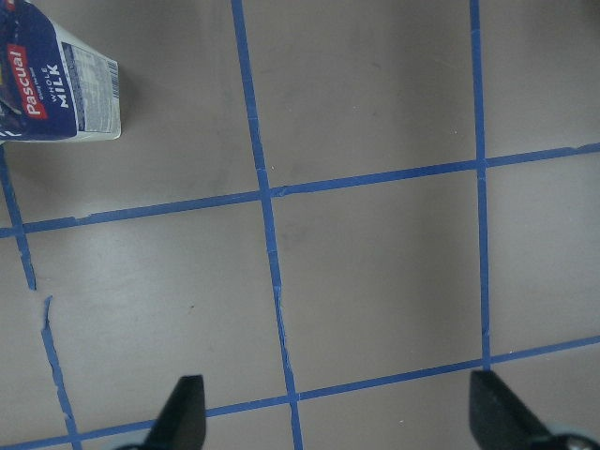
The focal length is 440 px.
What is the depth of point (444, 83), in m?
0.453
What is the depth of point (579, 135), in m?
0.484
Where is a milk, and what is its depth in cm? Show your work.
Pixel: (63, 91)
Endpoints: (60, 26), (60, 141)
Apparent span = 141 - 26 = 115 px
True span ≈ 8.1 cm
Depth = focal length × true span / apparent span = 440 × 8.1 / 115 = 31.0 cm
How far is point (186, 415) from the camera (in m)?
0.122
